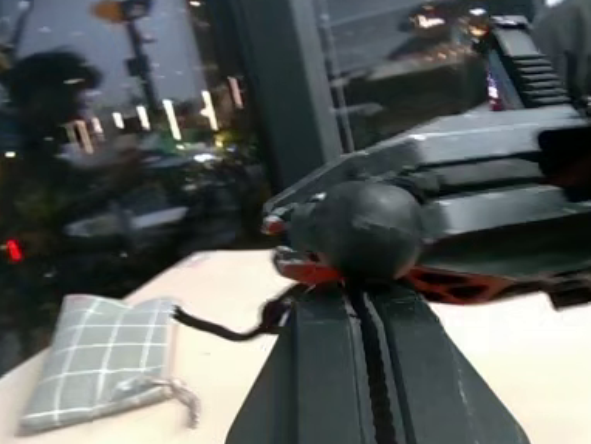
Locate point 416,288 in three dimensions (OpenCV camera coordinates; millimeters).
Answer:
(23, 13, 114)

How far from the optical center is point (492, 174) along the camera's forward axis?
11.6cm

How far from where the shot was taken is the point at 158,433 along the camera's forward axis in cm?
45.2

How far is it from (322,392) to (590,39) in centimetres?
99.6

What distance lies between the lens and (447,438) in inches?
2.48

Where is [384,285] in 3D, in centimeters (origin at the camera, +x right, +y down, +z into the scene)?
(1.4, 1.0, 9.3)

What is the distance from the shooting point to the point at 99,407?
0.494 m

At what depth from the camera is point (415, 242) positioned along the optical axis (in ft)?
0.311

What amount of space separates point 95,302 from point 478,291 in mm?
600

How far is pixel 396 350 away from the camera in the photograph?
75 mm

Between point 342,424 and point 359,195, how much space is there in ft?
0.134

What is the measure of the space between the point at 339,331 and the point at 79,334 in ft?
1.827

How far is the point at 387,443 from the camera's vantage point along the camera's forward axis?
0.065m

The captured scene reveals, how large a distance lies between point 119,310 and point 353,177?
0.575m

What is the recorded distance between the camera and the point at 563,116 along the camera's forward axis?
0.129m

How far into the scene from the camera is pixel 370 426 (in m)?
0.067

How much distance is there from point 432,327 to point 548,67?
98 millimetres

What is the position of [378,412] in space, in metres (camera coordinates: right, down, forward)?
(0.010, 0.022, 0.070)
